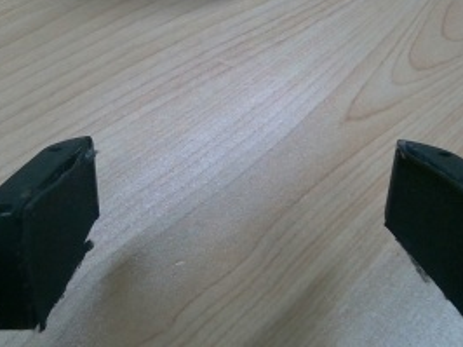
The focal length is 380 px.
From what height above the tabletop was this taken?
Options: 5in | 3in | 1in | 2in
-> 5in
